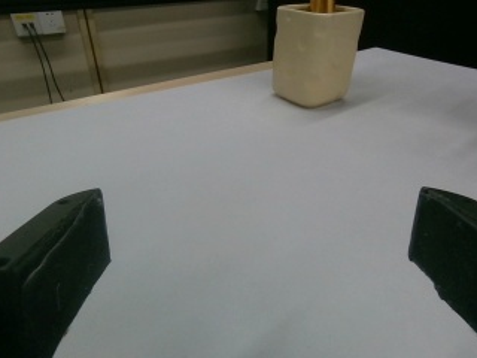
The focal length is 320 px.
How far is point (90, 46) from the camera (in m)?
1.37
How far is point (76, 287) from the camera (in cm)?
7.0
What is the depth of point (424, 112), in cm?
40.0
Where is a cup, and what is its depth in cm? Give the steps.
Location: (316, 51)
Endpoints: (273, 49), (353, 56)
Size in pixels = sqrt((353 - 273)^2 + (56 - 49)^2) = 80 px
Actual size ≈ 9.7 cm
Depth = focal length * actual size / size in pixels = 320 * 9.7 / 80 = 38.8 cm
